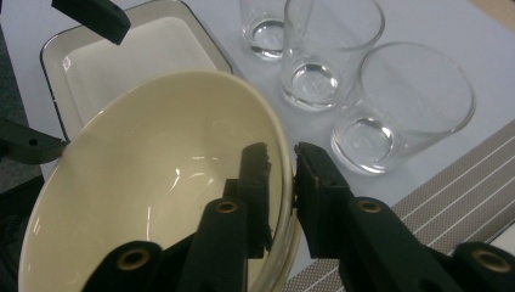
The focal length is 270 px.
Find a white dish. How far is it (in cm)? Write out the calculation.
Position in the image: (95, 69)
Endpoints: (52, 92), (202, 28)
Apparent size = √((202 - 52)² + (92 - 28)²) = 163 px
True size ≈ 15.3 cm
Depth = focal length · true size / apparent size = 270 · 15.3 / 163 = 25.3 cm
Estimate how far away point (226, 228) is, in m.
0.061
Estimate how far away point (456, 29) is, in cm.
30.7
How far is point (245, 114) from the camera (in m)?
0.113
